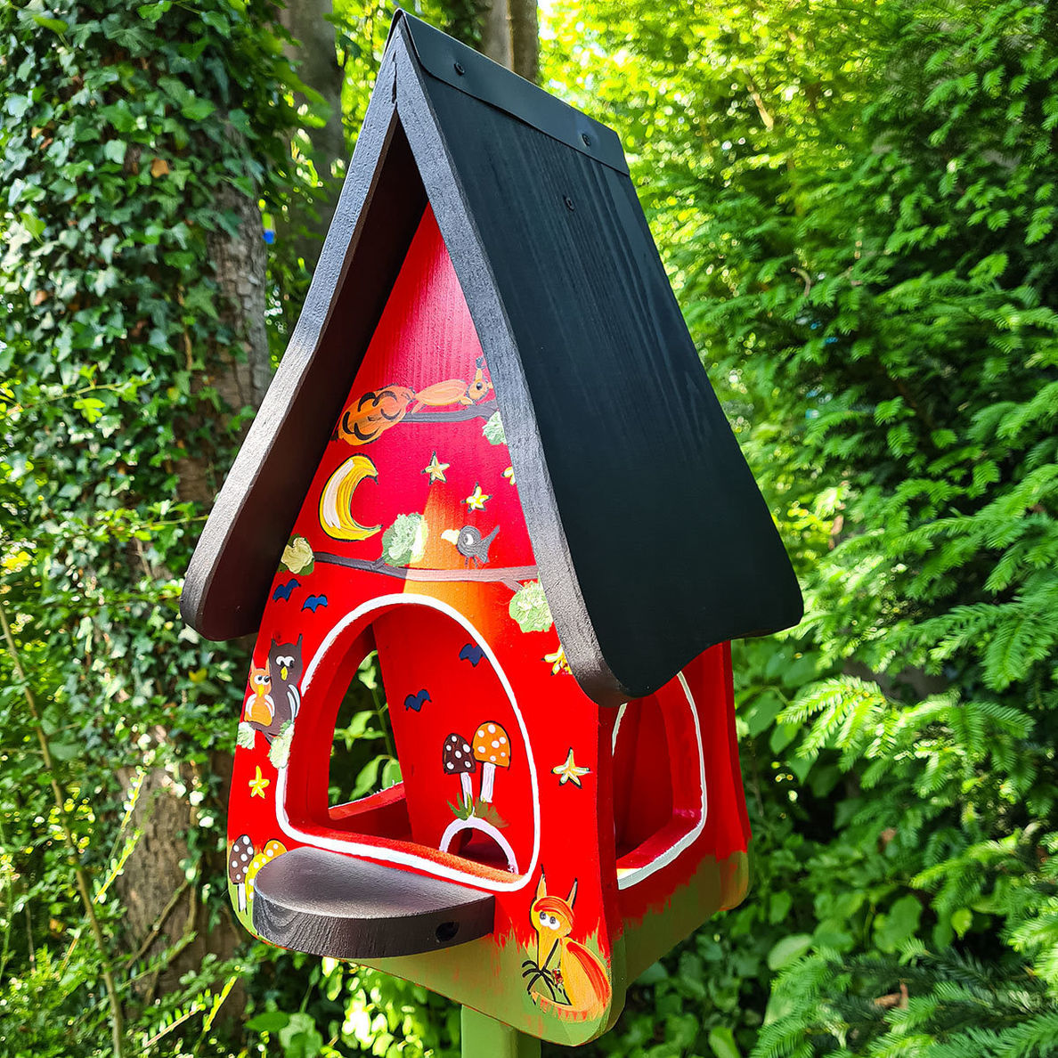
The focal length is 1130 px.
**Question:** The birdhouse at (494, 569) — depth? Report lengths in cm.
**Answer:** 47.2

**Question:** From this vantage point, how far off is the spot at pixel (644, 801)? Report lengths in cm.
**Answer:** 61.3

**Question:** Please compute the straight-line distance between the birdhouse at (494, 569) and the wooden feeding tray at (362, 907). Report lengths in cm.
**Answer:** 14.6

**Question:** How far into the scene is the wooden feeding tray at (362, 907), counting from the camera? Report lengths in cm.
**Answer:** 45.5

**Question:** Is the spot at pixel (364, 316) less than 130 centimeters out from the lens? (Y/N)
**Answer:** Y

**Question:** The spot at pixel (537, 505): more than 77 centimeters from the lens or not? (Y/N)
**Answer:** N

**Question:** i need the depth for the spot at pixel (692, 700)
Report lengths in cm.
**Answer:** 56.7

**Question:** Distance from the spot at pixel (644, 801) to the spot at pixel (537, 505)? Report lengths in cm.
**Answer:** 25.1

